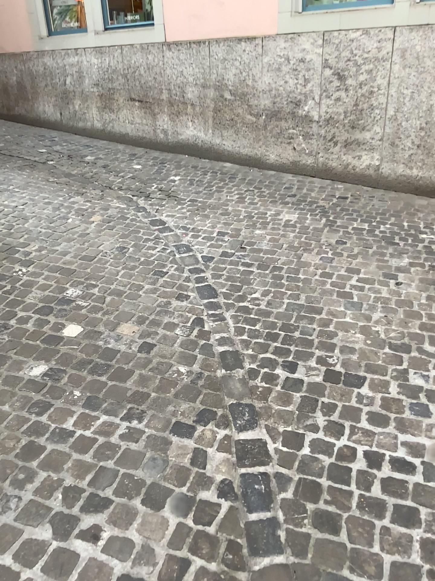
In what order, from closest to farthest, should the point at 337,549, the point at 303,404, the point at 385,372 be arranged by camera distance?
the point at 337,549
the point at 303,404
the point at 385,372

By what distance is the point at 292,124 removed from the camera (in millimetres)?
4789

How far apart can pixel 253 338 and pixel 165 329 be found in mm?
468

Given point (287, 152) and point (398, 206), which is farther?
point (287, 152)

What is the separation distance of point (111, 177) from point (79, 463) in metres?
3.59

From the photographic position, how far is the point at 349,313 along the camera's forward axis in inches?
102

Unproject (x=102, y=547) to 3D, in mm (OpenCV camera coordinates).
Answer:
(-353, 809, 1482)

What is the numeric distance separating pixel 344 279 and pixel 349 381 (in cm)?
96

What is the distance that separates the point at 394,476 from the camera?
5.48 ft

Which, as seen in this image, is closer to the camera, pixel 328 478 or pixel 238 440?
pixel 328 478

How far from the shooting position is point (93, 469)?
68.4 inches

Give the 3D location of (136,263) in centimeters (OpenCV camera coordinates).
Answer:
(-54, -14, 319)

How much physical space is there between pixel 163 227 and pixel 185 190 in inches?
35.3

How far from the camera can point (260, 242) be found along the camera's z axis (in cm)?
348

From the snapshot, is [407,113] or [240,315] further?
[407,113]

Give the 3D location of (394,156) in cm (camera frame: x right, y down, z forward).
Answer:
(159, -114, 430)

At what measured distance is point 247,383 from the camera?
2152mm

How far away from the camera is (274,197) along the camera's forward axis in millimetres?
4336

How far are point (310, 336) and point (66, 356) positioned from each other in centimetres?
122

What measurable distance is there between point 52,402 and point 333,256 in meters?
2.02

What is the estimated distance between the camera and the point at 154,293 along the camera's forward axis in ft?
9.39

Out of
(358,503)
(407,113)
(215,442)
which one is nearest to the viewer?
(358,503)

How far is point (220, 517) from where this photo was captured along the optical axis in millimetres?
1566
